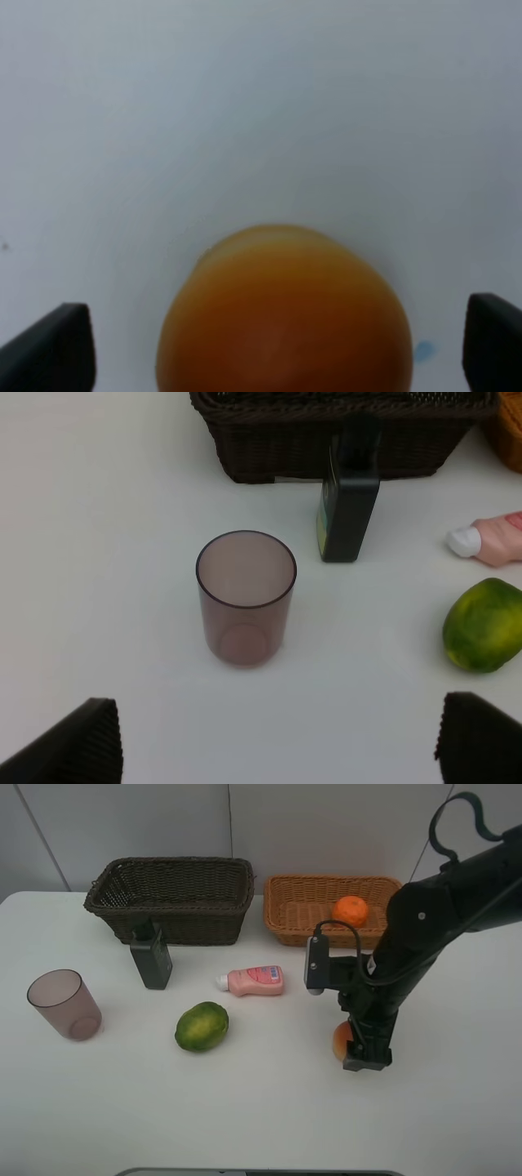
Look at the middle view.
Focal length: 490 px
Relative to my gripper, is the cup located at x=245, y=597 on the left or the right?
left
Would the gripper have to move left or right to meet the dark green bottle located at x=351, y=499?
right
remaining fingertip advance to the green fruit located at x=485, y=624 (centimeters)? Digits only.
25.0
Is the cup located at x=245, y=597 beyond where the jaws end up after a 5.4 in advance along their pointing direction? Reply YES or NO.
YES
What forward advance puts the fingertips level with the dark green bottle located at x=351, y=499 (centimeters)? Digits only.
32.3
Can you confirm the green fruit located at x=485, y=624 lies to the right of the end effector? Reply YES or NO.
YES
